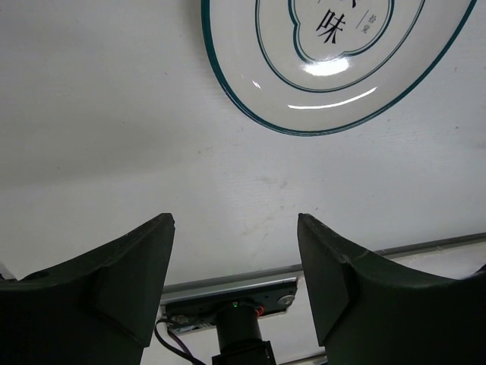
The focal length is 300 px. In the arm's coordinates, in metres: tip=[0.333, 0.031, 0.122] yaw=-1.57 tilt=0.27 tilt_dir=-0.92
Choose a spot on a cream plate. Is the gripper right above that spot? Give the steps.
Cream plate: at (309, 68)
Going straight down, the gripper lands at: (207, 116)
Gap right in the picture: about 0.076 m
Gap up in the picture: about 0.033 m
Picture right, in the arm's axes = (cos(yaw), sin(yaw)) = (cos(-1.57), sin(-1.57)) = (0.001, -1.000)
Picture up, in the arm's axes = (-sin(yaw), cos(yaw)) = (1.000, 0.001)
Move = gap right * picture right + gap up * picture up = 0.076 * (0.001, -1.000) + 0.033 * (1.000, 0.001) = (0.033, -0.076) m
Target = tip + move = (0.333, 0.031) + (0.033, -0.076) = (0.366, -0.045) m
Distance to move = sqrt(0.033^2 + (-0.076)^2) = 0.083 m
Lined up (within 0.02 m)? 0.083 >= 0.02, so no
